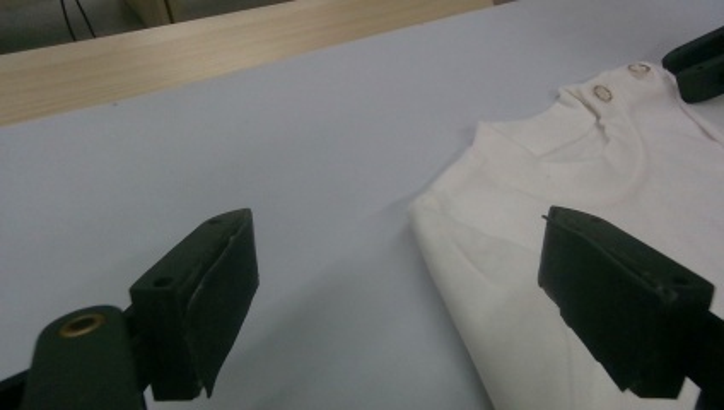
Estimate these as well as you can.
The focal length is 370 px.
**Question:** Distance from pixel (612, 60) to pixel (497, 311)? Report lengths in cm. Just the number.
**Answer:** 23.0

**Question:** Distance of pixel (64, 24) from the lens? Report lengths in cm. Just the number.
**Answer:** 103.9

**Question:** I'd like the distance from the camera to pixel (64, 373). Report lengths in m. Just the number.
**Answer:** 0.050

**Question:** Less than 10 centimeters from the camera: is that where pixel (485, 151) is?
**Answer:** no

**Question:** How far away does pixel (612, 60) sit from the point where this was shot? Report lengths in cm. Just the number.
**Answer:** 26.0

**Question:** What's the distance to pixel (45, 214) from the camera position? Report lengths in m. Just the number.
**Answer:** 0.138

